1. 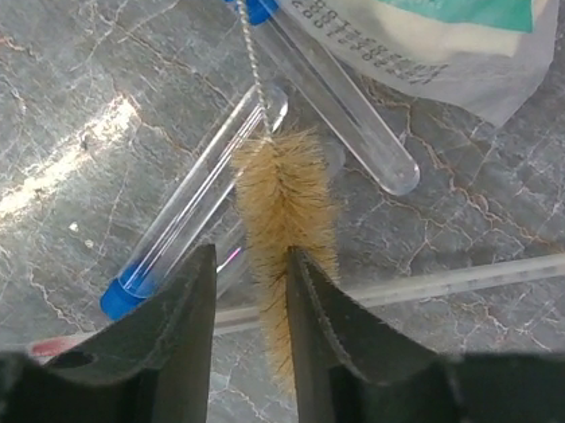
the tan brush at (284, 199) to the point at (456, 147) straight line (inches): 2.3
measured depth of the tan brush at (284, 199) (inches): 5.7
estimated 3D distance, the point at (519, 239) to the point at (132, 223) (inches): 5.1
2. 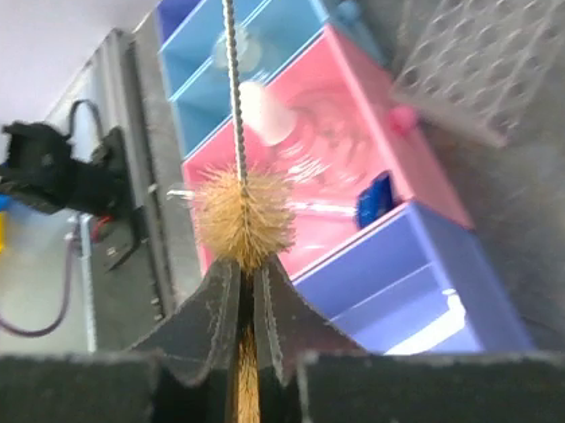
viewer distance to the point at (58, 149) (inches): 22.3
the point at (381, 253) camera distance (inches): 12.4
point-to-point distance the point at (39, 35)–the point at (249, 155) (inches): 21.0
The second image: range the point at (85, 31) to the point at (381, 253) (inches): 26.7
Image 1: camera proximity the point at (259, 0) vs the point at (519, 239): point at (259, 0)
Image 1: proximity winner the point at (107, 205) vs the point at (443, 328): point at (107, 205)
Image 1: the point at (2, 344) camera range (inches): 7.0
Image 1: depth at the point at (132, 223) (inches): 6.4
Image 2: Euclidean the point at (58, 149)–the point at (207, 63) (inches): 8.8
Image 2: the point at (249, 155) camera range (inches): 17.3
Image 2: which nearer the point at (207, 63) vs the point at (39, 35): point at (207, 63)
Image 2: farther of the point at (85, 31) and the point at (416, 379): point at (85, 31)
